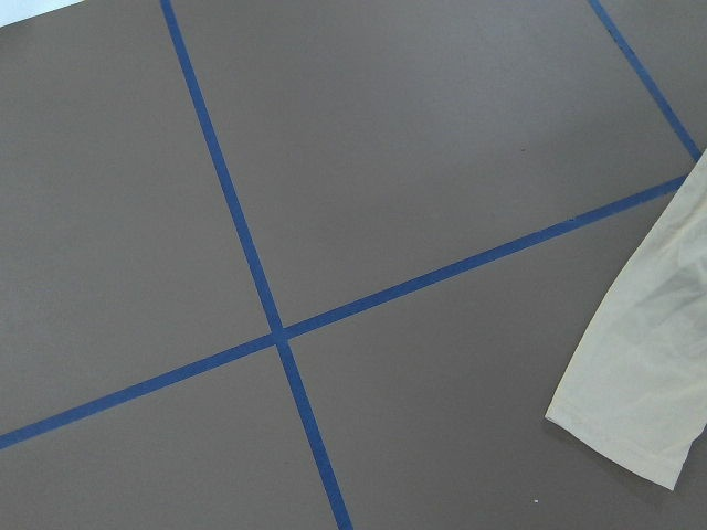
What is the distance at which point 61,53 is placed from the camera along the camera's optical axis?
1.659 feet

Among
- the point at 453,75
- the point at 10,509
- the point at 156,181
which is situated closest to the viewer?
the point at 10,509

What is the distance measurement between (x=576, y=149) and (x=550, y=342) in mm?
181

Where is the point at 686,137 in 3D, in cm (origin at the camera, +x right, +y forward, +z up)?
(30.3, 46.7, 11.9)

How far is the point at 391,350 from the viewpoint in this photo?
0.411 meters

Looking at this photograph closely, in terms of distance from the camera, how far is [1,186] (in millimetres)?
462

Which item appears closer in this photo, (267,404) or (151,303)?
(267,404)

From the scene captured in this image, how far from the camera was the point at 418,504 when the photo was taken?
377 mm

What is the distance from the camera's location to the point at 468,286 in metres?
0.427

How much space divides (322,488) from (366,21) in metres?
0.432

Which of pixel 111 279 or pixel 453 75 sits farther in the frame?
pixel 453 75

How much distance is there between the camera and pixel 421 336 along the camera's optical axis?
41.5 centimetres

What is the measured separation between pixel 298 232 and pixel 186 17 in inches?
10.39

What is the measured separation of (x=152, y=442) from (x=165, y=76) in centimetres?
33.6

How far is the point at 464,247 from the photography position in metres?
0.437

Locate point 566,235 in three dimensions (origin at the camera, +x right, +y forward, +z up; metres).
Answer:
(0.181, 0.439, 0.028)

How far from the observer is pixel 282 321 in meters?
0.420

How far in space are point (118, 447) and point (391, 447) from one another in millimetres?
208

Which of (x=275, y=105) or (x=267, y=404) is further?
(x=275, y=105)

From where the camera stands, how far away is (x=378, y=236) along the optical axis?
0.442m

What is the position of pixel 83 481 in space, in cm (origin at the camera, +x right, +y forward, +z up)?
(-20.3, 38.4, -16.1)

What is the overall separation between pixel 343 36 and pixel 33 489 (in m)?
0.473

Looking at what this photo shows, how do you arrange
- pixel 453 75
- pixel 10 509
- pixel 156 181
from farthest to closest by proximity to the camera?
pixel 453 75 → pixel 156 181 → pixel 10 509
